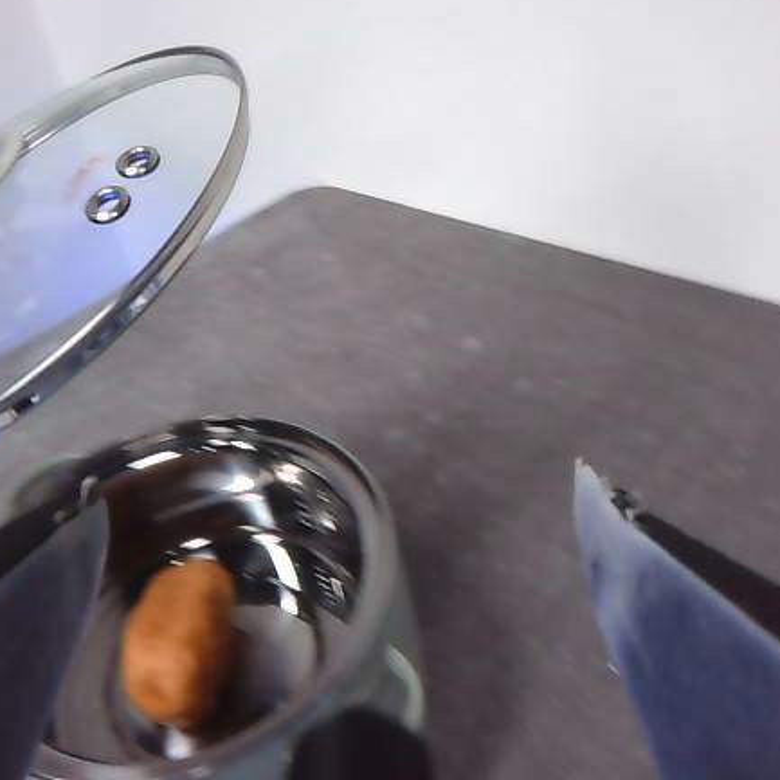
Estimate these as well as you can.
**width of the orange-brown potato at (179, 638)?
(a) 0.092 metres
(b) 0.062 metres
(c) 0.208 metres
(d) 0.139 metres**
b

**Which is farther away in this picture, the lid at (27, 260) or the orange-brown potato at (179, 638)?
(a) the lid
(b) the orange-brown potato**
b

